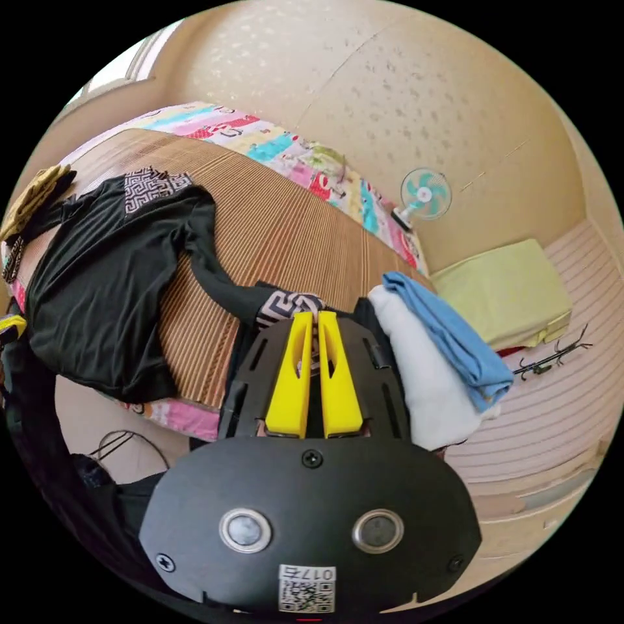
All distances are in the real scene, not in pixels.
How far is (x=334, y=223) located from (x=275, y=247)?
37.5cm

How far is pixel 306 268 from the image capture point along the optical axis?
564 mm

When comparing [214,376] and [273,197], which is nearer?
[214,376]

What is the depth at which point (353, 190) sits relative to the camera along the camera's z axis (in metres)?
1.064

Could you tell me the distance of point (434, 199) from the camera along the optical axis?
102.6cm

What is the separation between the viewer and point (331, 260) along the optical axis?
0.640 m

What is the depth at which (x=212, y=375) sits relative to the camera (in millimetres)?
321

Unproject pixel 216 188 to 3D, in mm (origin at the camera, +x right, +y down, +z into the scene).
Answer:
(-323, -447, 481)

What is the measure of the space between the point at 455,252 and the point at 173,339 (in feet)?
8.042

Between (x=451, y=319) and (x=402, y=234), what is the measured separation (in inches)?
47.40

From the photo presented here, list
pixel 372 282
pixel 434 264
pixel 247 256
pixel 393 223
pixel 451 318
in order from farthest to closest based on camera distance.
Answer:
1. pixel 434 264
2. pixel 393 223
3. pixel 372 282
4. pixel 247 256
5. pixel 451 318

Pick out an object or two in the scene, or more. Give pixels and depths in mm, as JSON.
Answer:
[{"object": "ribbed woven mat", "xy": [285, 234], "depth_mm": 569}, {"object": "small fan", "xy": [425, 192], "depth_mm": 1019}]

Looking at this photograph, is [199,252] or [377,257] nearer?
[199,252]

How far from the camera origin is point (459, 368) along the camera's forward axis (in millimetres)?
234

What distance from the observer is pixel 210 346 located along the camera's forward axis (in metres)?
0.339

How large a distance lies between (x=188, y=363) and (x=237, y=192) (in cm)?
58.2

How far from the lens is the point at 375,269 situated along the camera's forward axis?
30.74 inches

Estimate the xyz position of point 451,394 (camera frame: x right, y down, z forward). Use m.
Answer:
(0.235, 0.124, 0.238)
